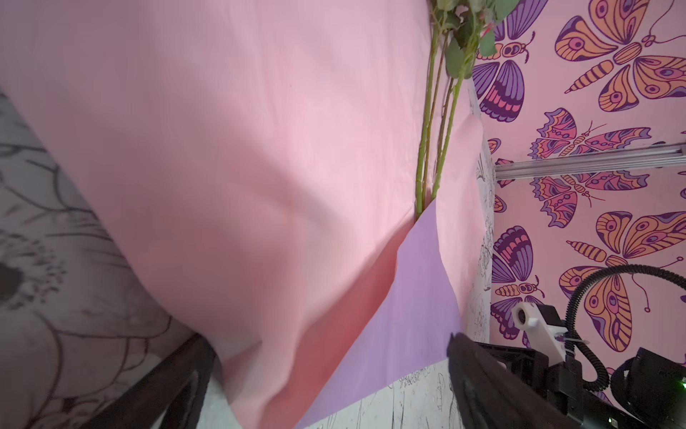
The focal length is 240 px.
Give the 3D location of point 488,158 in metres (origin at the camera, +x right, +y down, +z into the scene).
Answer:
(0.436, -0.130, 0.660)

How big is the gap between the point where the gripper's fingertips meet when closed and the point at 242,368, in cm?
4.5

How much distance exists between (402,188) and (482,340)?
19.81 inches

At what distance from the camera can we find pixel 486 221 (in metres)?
0.611

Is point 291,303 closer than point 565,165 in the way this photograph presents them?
Yes

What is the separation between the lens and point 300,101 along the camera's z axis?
0.133m

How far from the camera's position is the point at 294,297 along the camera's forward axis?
0.434ft

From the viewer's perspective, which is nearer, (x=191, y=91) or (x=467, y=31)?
(x=191, y=91)

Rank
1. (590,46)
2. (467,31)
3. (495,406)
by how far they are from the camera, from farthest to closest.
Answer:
(590,46) → (467,31) → (495,406)

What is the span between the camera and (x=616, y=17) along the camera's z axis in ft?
1.355

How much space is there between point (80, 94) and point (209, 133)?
0.123 feet

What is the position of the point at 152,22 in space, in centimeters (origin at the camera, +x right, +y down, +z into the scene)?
(-6.3, -6.2, 8.5)

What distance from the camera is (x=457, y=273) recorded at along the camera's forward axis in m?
0.388

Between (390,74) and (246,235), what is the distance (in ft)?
0.622

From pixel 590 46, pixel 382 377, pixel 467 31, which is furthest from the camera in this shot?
pixel 590 46

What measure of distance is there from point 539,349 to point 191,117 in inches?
18.38

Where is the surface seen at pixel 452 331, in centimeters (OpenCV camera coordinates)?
(17.7, 16.4, 34.6)

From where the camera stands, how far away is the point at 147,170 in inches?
3.32

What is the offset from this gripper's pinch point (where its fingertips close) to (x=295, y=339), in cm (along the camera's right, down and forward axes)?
(-1.8, 1.6, 3.8)

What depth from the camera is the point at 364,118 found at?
182mm

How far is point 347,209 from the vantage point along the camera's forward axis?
6.50 inches

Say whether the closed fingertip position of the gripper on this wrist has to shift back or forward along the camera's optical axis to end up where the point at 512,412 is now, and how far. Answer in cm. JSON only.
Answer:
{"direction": "back", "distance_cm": 3.1}

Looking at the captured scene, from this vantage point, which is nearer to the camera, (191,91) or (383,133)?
(191,91)

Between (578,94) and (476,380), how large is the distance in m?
0.742

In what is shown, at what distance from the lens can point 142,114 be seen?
0.273 feet

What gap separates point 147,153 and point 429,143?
28.4 centimetres

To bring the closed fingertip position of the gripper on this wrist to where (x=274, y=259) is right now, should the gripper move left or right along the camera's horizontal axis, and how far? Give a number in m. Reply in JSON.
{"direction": "left", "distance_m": 0.027}
